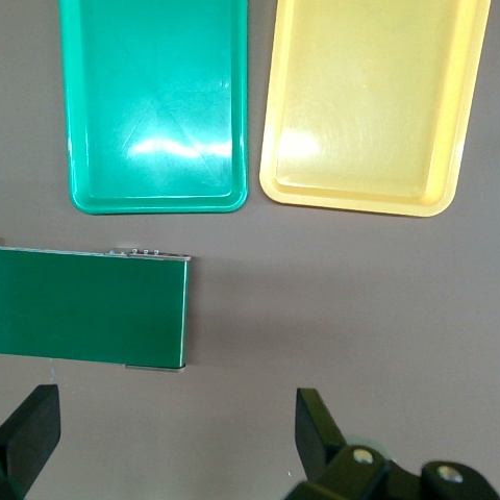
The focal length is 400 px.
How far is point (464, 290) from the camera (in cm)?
58.4
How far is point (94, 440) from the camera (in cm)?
65.3
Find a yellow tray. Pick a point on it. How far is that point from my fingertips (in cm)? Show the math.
Where the fingertips would meet: at (181, 398), depth ≈ 16.4 cm
Yellow tray: at (373, 77), depth ≈ 55.0 cm
Forward = object depth - fingertip depth = 55.0 - 16.4 = 38.6 cm
Right of the fingertips ≈ 23.8 cm
Down from the fingertips ≈ -29.9 cm
Total distance = sqrt(forward^2 + right^2 + down^2) = sqrt(38.6^2 + 23.8^2 + (-29.9)^2) = 54.3 cm
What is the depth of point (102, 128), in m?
0.582
